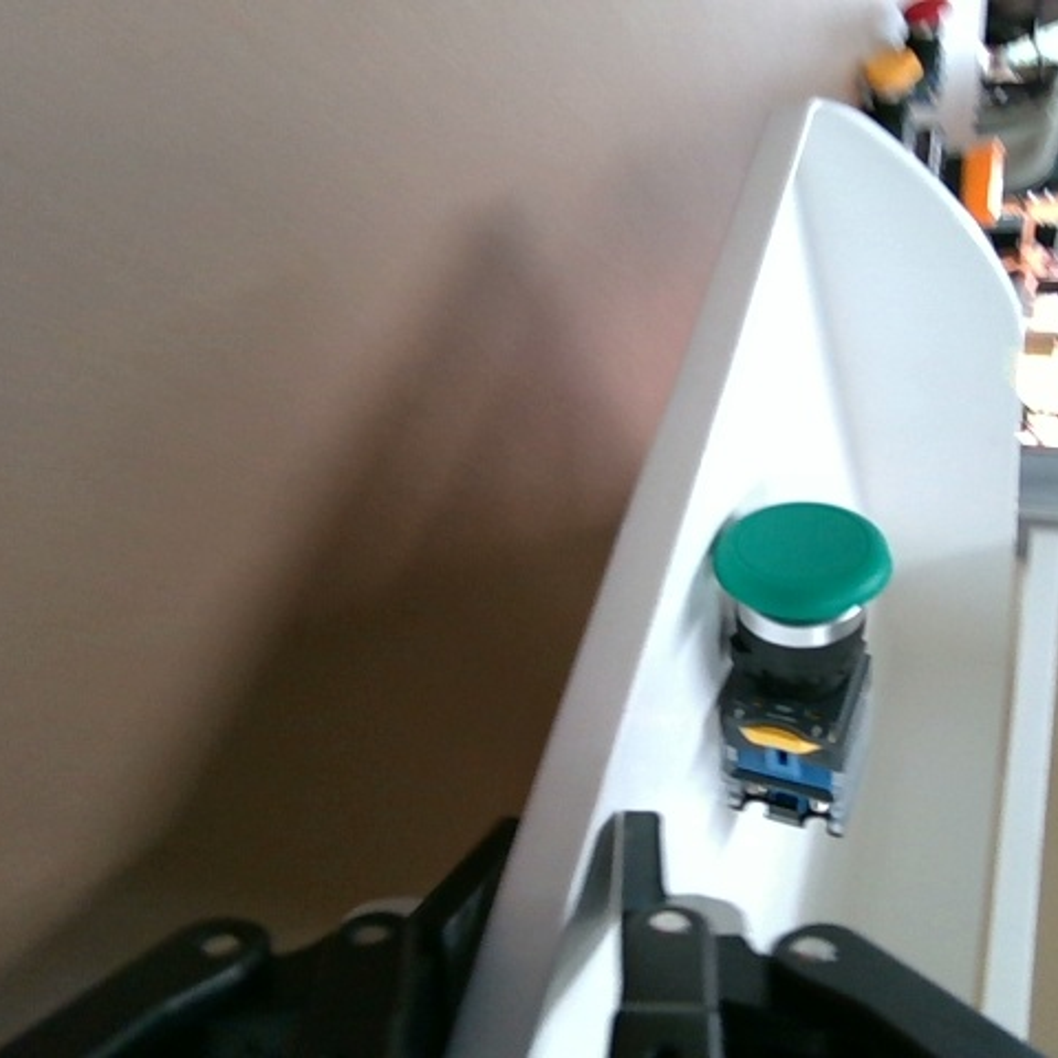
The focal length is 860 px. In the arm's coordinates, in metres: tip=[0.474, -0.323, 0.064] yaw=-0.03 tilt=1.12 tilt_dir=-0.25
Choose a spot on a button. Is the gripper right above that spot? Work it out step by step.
Button: at (799, 627)
Going straight down, the gripper lands at: (305, 777)
Error right in the picture ≈ 0.060 m
Error up in the picture ≈ 0.030 m
Picture right, in the arm's axes = (cos(yaw), sin(yaw)) = (cos(-0.03), sin(-0.03)) = (1.000, -0.030)
Picture up, in the arm's axes = (-sin(yaw), cos(yaw)) = (0.030, 1.000)
Move = error right × picture right + error up × picture up = 0.060 × (1.000, -0.030) + 0.030 × (0.030, 1.000) = (0.061, 0.028) m
New position = tip + move = (0.474, -0.323) + (0.061, 0.028) = (0.535, -0.295) m
Length of the move = √(0.061² + 0.028²) = 0.067 m
Lined up (within 0.02 m)? 0.067 ≥ 0.02, so no
